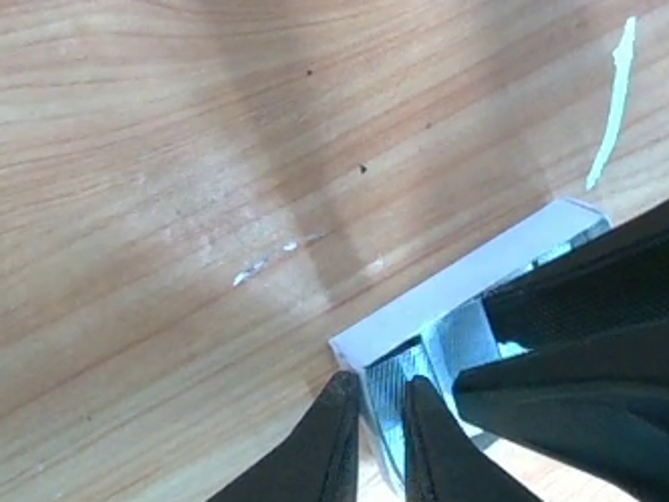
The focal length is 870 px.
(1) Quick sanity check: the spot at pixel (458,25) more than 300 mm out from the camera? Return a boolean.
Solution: false
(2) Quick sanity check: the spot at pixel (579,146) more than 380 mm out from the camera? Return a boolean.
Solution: false
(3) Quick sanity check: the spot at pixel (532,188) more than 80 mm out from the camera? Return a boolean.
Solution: true
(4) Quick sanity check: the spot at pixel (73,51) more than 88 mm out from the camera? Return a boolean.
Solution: true
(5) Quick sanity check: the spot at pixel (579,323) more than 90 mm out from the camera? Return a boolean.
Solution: true
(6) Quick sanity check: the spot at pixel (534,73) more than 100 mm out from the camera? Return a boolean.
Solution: true
